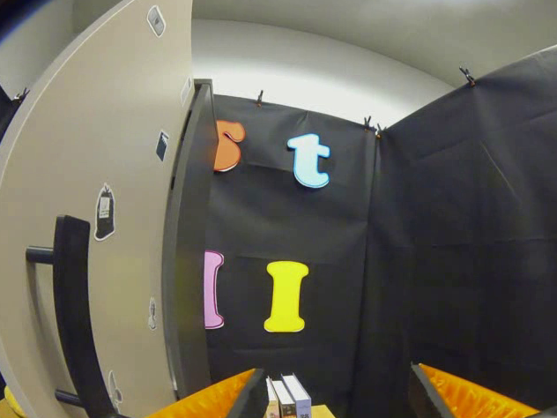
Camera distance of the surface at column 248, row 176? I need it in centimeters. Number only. 104.5
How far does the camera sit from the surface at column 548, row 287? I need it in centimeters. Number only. 35.8
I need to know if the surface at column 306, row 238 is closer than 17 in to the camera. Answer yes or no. No.
